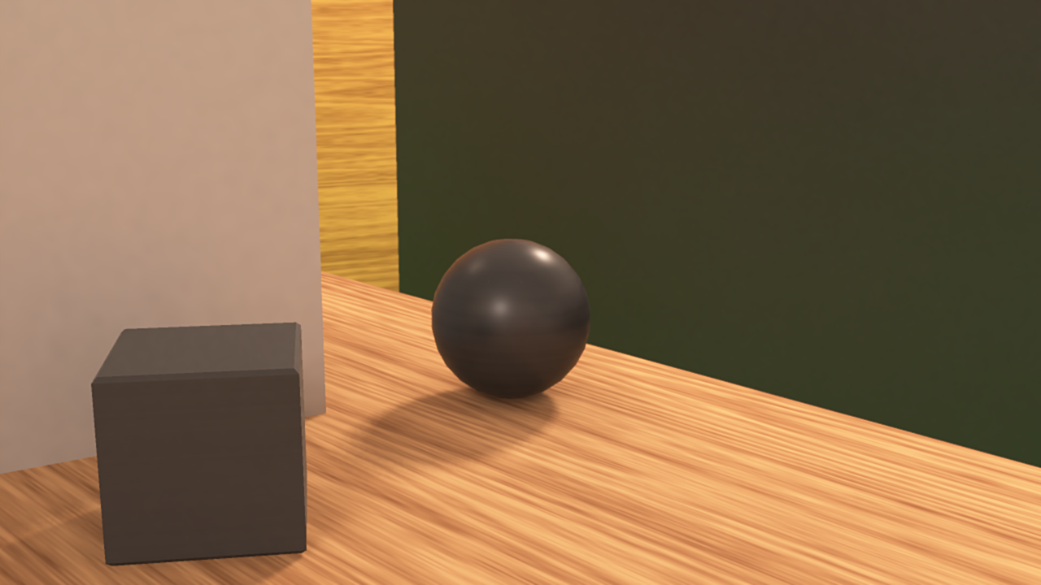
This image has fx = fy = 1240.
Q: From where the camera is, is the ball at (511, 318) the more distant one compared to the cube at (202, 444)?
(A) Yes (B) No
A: (A)
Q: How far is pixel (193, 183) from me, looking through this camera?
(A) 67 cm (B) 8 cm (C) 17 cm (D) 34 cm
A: (D)
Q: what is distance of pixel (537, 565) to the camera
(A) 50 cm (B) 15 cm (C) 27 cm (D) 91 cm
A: (C)
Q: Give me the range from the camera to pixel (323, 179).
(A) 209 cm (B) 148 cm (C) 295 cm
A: (C)
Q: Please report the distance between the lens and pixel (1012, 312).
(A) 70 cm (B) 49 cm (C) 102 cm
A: (A)
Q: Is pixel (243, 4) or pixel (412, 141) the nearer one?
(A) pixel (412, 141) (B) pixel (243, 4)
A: (B)
